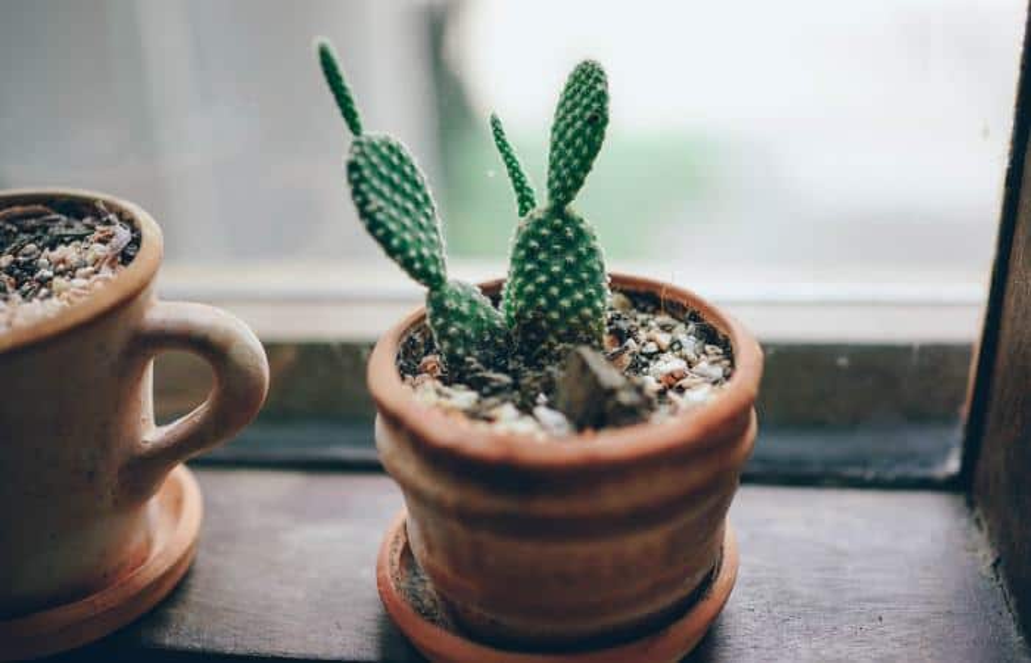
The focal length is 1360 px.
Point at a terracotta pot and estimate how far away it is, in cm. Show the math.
Pixel: (569, 503)
Edges: (410, 520), (737, 482)
Size in the image = √((737 - 410)² + (520 - 482)²) = 329 px
True size ≈ 7.9 cm
Depth = focal length × true size / size in the image = 1360 × 7.9 / 329 = 32.7 cm
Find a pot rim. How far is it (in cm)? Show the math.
Pixel: (579, 444)
Edges: (382, 414), (756, 388)
Size in the image = √((756 - 382)² + (414 - 388)²) = 375 px
True size ≈ 8.9 cm
Depth = focal length × true size / size in the image = 1360 × 8.9 / 375 = 32.3 cm
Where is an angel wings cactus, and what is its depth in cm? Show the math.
Pixel: (541, 237)
Edges: (317, 49), (600, 335)
Size in the image = √((600 - 317)² + (335 - 49)²) = 402 px
True size ≈ 10.6 cm
Depth = focal length × true size / size in the image = 1360 × 10.6 / 402 = 35.9 cm
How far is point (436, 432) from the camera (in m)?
0.32
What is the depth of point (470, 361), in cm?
35.9
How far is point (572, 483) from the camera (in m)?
0.31
